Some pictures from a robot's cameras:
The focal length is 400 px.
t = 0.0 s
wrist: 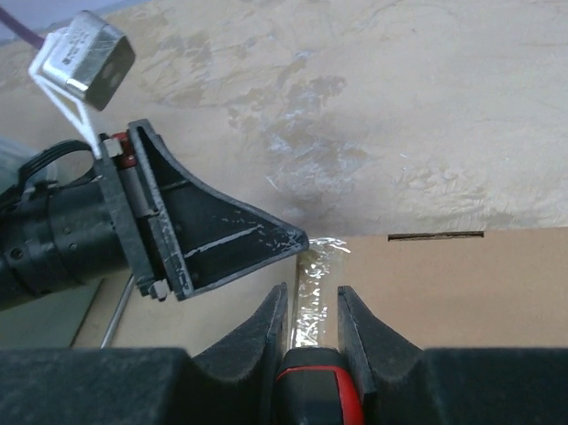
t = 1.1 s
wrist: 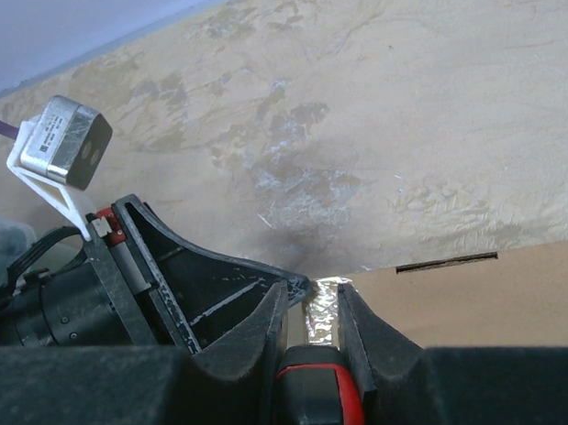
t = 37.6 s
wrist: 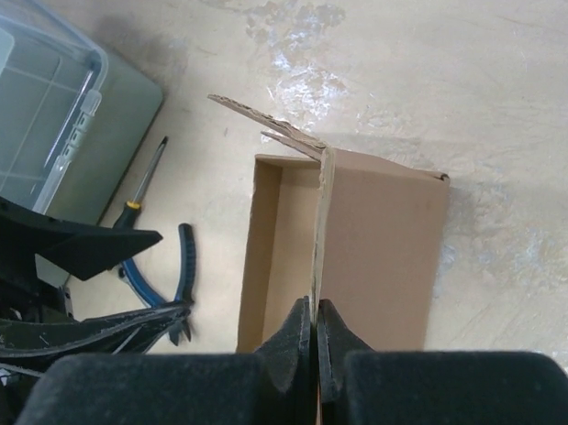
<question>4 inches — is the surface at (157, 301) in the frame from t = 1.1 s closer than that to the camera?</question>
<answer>no</answer>
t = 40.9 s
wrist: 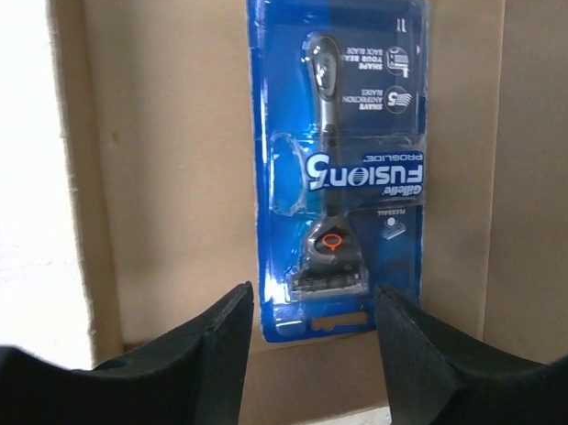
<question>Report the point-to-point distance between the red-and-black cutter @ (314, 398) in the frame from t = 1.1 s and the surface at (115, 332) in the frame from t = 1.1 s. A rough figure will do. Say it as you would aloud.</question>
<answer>six inches</answer>
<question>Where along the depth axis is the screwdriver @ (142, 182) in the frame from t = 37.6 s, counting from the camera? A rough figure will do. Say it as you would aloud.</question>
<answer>twenty-two inches</answer>
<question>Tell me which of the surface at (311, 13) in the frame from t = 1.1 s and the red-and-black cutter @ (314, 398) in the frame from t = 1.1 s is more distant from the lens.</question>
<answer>the surface at (311, 13) in the frame from t = 1.1 s</answer>
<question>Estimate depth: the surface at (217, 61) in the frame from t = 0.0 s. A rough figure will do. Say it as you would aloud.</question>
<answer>eighteen inches</answer>
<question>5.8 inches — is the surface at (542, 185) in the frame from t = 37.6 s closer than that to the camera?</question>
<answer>no</answer>
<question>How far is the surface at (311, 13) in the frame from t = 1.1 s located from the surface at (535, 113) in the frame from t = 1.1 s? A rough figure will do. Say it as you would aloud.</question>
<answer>ten inches</answer>
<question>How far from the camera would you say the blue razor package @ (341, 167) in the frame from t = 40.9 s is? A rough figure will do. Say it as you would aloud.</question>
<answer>eight inches</answer>
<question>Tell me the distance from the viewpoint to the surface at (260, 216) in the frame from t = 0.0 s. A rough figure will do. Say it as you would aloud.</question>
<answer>ten inches</answer>
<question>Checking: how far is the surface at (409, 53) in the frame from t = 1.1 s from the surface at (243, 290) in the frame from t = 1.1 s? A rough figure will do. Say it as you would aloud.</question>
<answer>ten inches</answer>
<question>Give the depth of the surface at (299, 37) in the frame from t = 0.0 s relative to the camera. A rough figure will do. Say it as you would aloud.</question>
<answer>sixteen inches</answer>
